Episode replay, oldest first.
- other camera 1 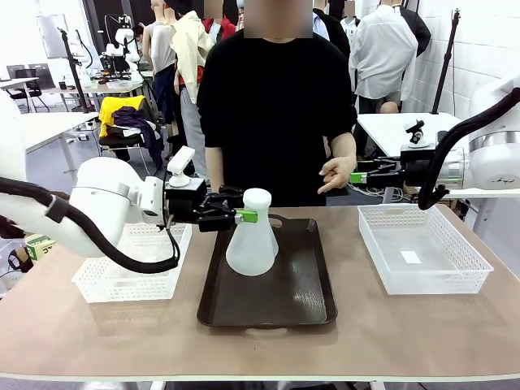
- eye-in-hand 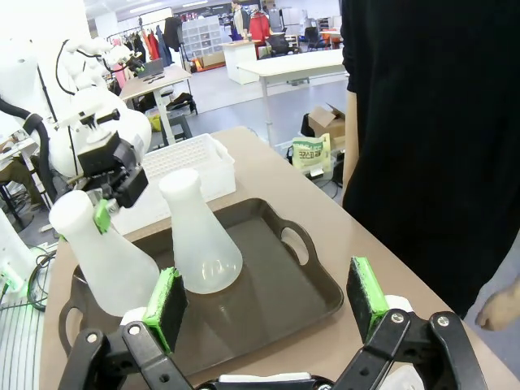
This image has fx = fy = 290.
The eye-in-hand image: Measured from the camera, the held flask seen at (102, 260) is 303 millimetres away.
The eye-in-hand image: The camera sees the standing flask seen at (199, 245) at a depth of 375 millimetres.
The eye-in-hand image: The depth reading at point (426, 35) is 271 millimetres.
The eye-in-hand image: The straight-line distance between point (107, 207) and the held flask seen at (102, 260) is 63 millimetres.
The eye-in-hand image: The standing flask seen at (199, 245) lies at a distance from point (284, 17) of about 6937 millimetres.
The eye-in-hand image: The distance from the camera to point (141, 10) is 4826 millimetres.
